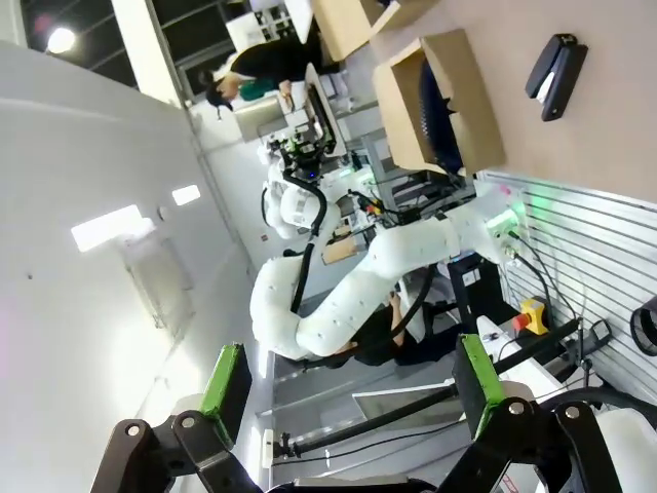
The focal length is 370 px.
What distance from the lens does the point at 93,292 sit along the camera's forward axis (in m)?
1.957

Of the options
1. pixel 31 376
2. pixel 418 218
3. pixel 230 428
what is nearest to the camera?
pixel 230 428

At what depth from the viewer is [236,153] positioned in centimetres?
565.2

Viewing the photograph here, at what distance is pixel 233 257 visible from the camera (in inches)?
205.31

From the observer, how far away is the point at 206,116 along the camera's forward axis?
5.495m

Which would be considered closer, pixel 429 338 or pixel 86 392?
pixel 86 392

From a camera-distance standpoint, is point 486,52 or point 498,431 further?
point 486,52

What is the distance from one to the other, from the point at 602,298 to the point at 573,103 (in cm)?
45.2

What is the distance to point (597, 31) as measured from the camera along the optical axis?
0.865 ft

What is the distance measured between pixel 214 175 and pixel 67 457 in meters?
4.975

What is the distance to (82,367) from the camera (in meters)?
1.612

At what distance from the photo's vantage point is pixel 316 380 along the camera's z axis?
4.453 m

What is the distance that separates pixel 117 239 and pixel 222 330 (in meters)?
1.661

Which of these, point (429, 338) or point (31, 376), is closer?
point (31, 376)

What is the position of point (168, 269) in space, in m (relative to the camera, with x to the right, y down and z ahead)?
(-1.401, 0.133, 3.094)

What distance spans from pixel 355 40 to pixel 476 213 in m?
0.511

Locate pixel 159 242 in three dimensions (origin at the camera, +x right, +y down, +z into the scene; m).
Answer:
(-1.499, -0.104, 3.104)

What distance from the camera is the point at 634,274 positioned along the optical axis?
49.4 centimetres

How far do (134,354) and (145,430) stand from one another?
242.5 cm

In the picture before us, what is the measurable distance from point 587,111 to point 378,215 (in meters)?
2.157

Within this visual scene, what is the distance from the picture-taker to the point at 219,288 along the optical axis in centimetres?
418.8

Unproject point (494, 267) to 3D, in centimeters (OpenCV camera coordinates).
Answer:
(109.8, 8.6, 229.9)

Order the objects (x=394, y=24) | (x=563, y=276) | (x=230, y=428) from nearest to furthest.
(x=230, y=428)
(x=394, y=24)
(x=563, y=276)
